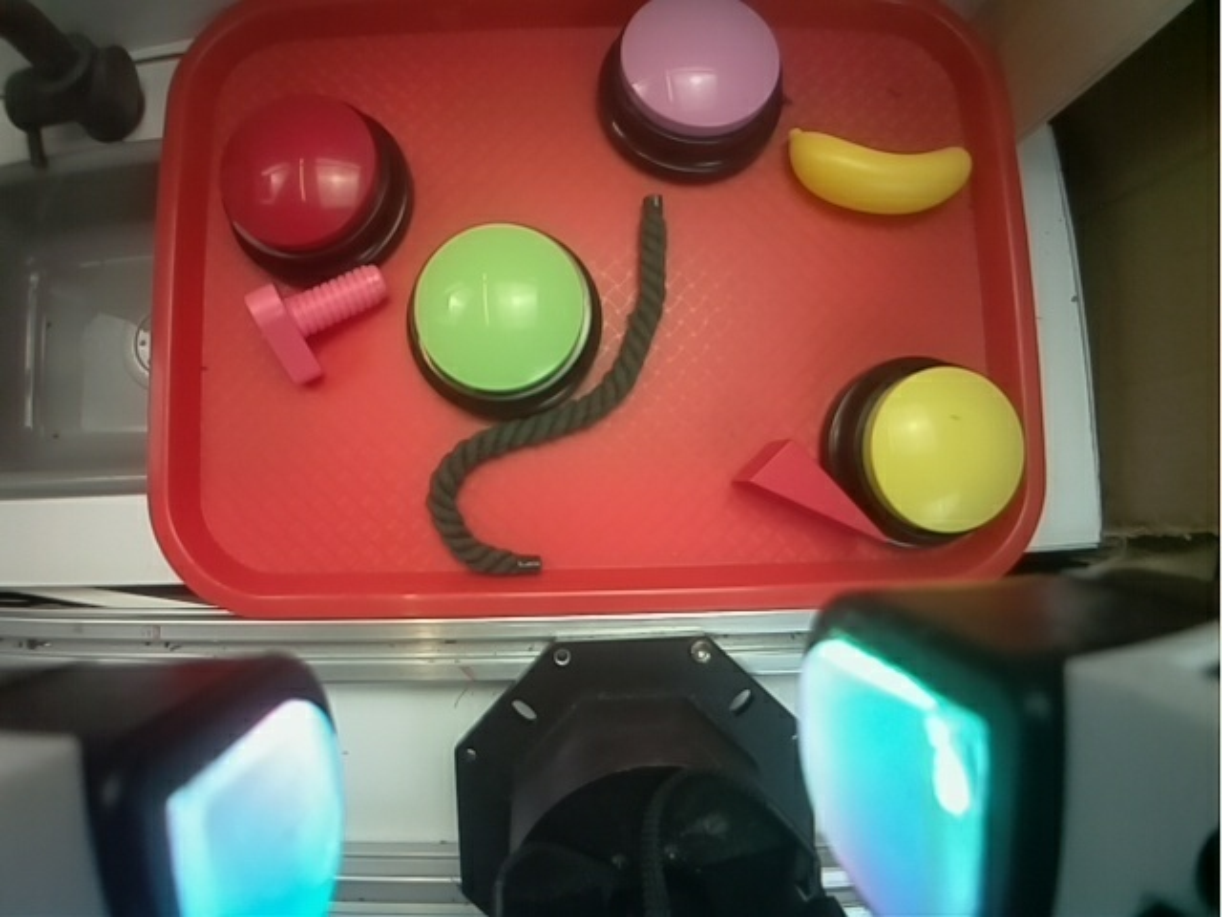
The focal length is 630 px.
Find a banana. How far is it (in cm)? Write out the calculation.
Position in the image: (854, 176)
Edges: (873, 213), (880, 152)
Apparent size = sqrt((880 - 873)^2 + (213 - 152)^2) = 61 px
Physical size ≈ 2.7 cm
Depth = focal length * physical size / apparent size = 630 * 2.7 / 61 = 27.9 cm
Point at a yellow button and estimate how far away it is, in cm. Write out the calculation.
Position in the image: (944, 430)
Edges: (919, 526), (971, 371)
Apparent size = sqrt((971 - 919)^2 + (526 - 371)^2) = 163 px
Physical size ≈ 7.1 cm
Depth = focal length * physical size / apparent size = 630 * 7.1 / 163 = 27.4 cm
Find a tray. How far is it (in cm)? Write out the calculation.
Position in the image: (287, 491)
Edges: (155, 309), (1032, 309)
Apparent size = 1032 - 155 = 877 px
Physical size ≈ 41.2 cm
Depth = focal length * physical size / apparent size = 630 * 41.2 / 877 = 29.6 cm
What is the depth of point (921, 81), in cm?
30.6
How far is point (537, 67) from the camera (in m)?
0.301
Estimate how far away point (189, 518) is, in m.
0.284
